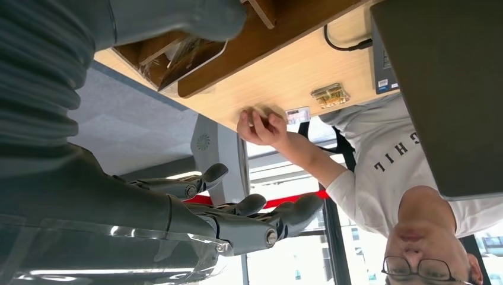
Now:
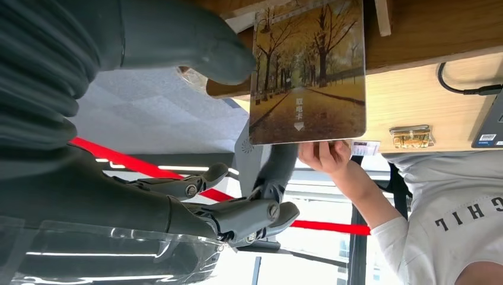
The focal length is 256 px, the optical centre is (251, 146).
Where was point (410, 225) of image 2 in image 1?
[356, 175]
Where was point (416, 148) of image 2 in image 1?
[337, 105]
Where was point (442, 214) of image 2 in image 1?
[378, 158]
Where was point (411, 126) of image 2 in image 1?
[326, 87]
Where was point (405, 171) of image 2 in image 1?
[344, 130]
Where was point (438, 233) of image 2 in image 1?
[378, 175]
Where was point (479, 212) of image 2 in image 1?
[403, 149]
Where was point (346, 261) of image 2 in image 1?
[323, 228]
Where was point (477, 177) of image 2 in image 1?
[396, 120]
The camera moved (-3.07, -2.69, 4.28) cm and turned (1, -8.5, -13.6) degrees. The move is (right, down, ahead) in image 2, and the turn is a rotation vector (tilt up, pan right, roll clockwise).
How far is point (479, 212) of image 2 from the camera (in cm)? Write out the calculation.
Match in image 1: (403, 149)
Lens distortion: small
Corrected for the turn = (403, 149) rotated by (-1, 8.5, 13.6) degrees = (453, 198)
Shift in x = 453 − 479 = -26 px
Pixels from centre = 453 − 251 = 202 px
Depth = (focal length × move right − pixels from centre × move ahead) ÷ shift = (256 × (-3.07) − 202 × 4.28) ÷ (-26) = (-785.92 − 864.56) ÷ (-26) = -1650.48 ÷ (-26) = 63.5 cm
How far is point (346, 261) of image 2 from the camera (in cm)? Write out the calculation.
Match in image 1: (323, 228)
Lens distortion: small
Corrected for the turn = (323, 228) rotated by (-1, 8.5, 13.6) degrees = (343, 257)
Shift in y = 257 − 261 = -4 px, too small to triangulate
Depth by eye ≈ 300.3 cm
